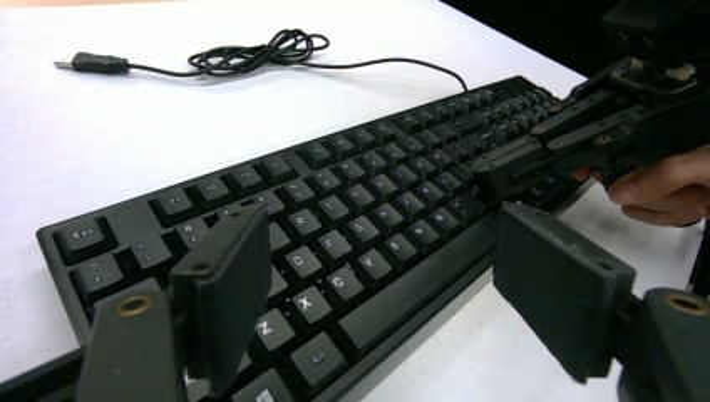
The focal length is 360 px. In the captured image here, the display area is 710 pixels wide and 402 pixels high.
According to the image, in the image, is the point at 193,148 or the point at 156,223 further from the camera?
the point at 193,148

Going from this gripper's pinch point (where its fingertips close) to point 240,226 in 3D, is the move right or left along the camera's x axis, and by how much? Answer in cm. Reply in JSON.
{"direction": "left", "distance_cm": 3.6}

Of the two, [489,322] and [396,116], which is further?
[396,116]

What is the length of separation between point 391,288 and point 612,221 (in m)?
0.214

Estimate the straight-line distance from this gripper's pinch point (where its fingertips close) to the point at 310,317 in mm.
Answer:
62

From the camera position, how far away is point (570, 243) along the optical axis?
0.076 m

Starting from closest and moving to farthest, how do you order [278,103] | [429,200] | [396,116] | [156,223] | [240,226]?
1. [240,226]
2. [156,223]
3. [429,200]
4. [396,116]
5. [278,103]

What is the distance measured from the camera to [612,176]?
21.9cm

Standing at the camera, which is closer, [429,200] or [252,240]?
[252,240]

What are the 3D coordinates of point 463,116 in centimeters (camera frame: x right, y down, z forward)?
(8.8, -6.9, 29.5)

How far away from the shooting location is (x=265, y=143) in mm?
253

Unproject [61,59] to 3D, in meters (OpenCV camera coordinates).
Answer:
(-0.218, -0.105, 0.268)

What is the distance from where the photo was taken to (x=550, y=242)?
3.11 inches

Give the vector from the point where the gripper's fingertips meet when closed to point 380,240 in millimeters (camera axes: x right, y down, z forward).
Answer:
(4, 13, 78)

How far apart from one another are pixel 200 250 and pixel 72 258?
0.363ft

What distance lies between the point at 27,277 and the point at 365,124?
202 mm

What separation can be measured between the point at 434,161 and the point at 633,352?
0.190 metres

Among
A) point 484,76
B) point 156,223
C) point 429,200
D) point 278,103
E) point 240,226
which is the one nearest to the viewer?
point 240,226

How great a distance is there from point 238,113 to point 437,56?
0.270 meters

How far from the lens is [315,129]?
0.278 meters

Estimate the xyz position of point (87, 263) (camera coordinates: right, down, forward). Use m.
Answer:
(-0.107, 0.025, 0.144)

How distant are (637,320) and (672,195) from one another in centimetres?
21.3

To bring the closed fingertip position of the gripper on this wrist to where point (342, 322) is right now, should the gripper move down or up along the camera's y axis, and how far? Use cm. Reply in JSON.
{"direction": "down", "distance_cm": 4.4}

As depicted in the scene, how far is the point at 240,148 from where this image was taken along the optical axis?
0.799 ft

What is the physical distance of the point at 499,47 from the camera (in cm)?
50.7

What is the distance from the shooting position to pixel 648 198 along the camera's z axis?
21.0 centimetres

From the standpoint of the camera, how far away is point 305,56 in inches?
13.74
